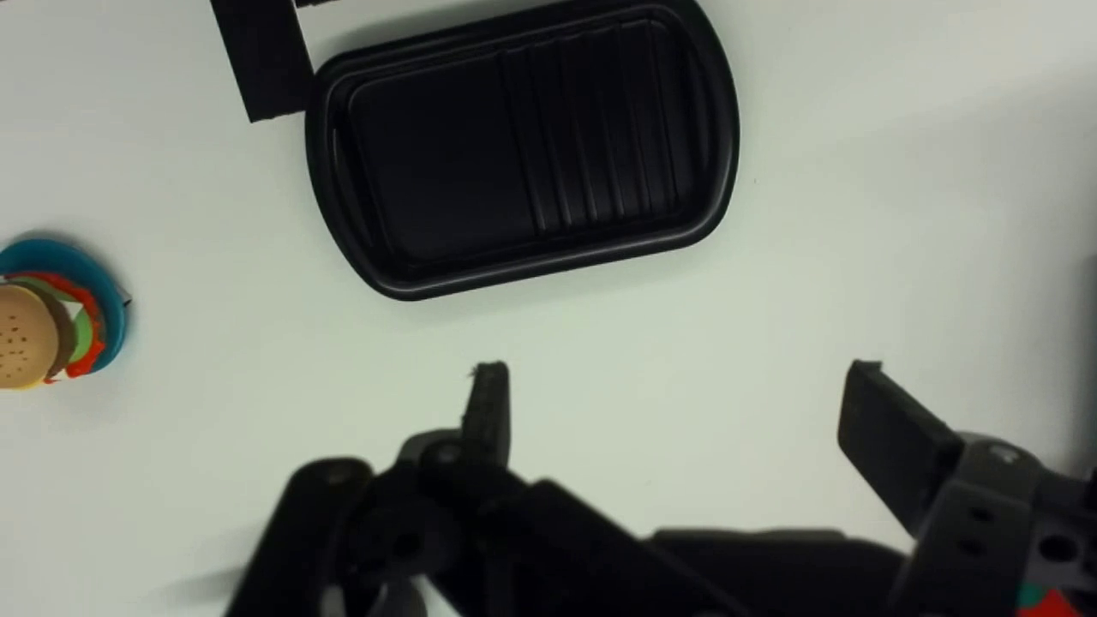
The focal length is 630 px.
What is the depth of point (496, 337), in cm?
43.9
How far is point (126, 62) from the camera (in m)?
0.397
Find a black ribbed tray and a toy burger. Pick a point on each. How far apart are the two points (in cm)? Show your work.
Black ribbed tray: at (524, 146), depth ≈ 39.9 cm
Toy burger: at (26, 335), depth ≈ 39.1 cm
Offset across the image ≈ 33.0 cm
Depth offset = 39.9 − 39.1 = 0.8 cm
Total distance = √(offset across the image² + depth offset²) = √(33.0² + 0.8²) = 33.0 cm
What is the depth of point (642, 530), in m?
0.476
